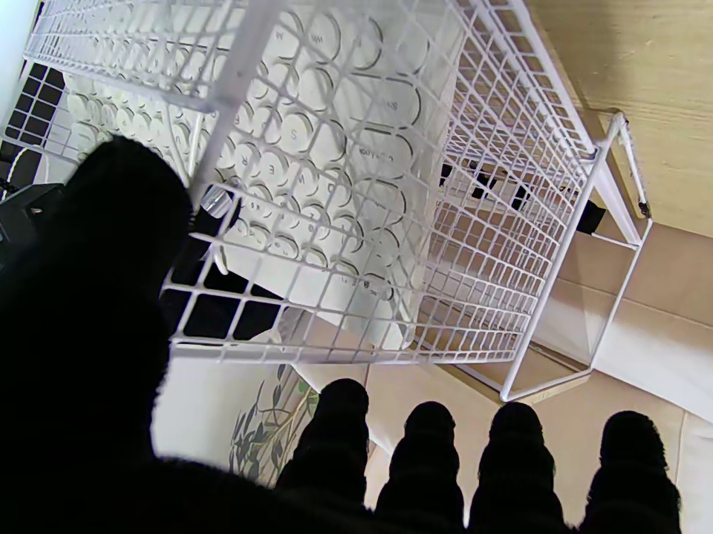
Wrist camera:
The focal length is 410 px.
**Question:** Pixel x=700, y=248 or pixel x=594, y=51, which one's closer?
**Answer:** pixel x=594, y=51

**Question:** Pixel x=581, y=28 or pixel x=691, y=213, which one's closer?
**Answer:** pixel x=581, y=28

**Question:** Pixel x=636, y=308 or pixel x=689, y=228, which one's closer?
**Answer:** pixel x=689, y=228

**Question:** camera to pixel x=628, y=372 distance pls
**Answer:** 14.9 in

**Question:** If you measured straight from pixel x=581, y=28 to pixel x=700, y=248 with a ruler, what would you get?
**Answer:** 11.6 in

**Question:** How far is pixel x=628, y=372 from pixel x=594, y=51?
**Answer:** 13.2 in

